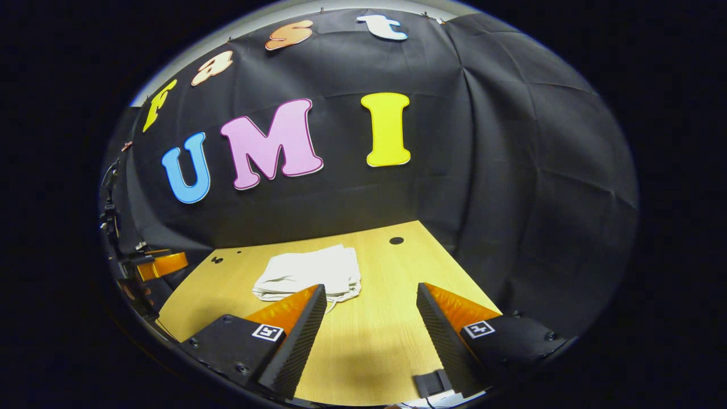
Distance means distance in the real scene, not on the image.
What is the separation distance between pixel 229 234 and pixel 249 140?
52.4 centimetres

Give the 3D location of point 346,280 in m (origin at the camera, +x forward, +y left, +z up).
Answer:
(0.474, 0.049, -0.228)

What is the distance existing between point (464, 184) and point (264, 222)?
0.90m

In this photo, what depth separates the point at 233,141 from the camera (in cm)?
50.5

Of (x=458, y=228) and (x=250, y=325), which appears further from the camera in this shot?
(x=458, y=228)

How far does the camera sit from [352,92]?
50.5 cm

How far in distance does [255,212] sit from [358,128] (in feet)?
1.87

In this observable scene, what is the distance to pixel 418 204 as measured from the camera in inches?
30.94

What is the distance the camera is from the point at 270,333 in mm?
62

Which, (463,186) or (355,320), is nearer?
(355,320)

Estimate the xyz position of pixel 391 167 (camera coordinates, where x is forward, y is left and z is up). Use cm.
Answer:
(67.5, -10.2, 17.9)

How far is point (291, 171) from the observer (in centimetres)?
61.7

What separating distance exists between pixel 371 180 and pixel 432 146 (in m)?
0.29

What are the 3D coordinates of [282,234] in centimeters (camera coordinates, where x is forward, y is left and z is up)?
(77.1, 37.4, -13.1)

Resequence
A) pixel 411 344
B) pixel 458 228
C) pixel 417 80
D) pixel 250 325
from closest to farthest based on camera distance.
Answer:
pixel 250 325 → pixel 411 344 → pixel 417 80 → pixel 458 228

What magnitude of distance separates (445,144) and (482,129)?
0.603 ft

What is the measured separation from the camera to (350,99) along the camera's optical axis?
51.6 cm

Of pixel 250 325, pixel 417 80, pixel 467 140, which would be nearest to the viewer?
pixel 250 325

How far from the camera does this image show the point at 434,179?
72.9 centimetres

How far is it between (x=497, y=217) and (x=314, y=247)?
2.526 ft

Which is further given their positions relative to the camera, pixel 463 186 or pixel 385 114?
pixel 463 186

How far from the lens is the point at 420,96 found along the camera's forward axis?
540mm

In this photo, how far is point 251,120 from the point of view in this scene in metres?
0.48
